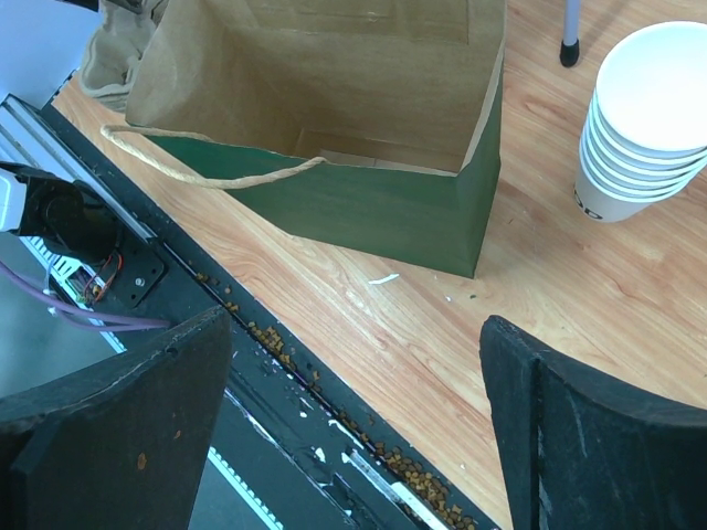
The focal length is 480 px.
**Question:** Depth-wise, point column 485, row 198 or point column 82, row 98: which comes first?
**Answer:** point column 485, row 198

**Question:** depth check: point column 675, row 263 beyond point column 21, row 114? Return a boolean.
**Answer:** false

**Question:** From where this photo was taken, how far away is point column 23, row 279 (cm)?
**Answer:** 59.7

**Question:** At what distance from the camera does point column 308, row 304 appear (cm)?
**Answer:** 53.1

